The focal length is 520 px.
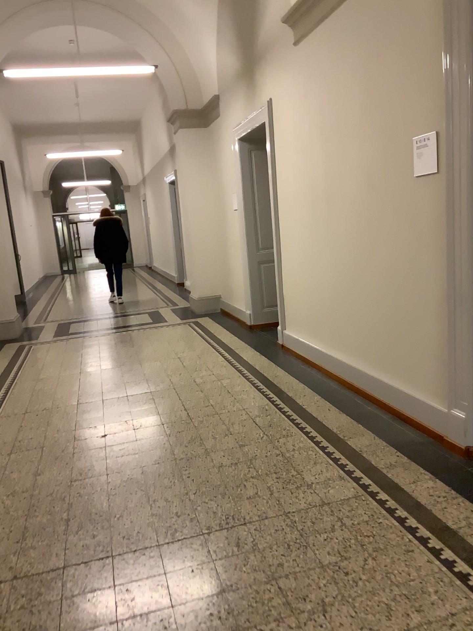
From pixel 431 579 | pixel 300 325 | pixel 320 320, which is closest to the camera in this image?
pixel 431 579

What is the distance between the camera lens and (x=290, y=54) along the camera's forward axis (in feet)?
14.9

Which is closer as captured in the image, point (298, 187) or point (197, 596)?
point (197, 596)

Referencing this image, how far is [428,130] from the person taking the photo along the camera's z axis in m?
2.83

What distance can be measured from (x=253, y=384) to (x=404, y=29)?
2.74 metres

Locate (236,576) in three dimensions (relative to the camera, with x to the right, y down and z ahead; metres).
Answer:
(0.00, 1.05, 2.05)

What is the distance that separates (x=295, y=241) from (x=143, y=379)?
1893 millimetres

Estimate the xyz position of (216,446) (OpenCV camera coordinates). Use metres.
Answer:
(-0.12, 0.86, 3.26)

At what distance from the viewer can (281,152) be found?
16.2ft

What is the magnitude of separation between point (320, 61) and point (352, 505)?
3.21 metres

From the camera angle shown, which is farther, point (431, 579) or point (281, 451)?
point (281, 451)

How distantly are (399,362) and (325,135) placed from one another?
1841mm

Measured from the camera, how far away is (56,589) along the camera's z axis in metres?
2.06

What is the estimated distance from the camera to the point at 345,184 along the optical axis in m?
3.85

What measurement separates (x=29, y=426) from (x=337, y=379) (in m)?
2.41

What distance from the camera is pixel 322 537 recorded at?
2.25 meters

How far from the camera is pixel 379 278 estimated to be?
11.6 feet

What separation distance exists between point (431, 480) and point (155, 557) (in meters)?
1.38

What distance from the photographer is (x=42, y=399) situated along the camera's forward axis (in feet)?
14.8

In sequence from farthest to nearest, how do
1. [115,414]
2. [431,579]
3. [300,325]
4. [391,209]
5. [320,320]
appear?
[300,325] > [320,320] > [115,414] > [391,209] > [431,579]

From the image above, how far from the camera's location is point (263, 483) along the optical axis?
9.06 feet

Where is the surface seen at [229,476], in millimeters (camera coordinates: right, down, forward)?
(-34, 914, 2869)
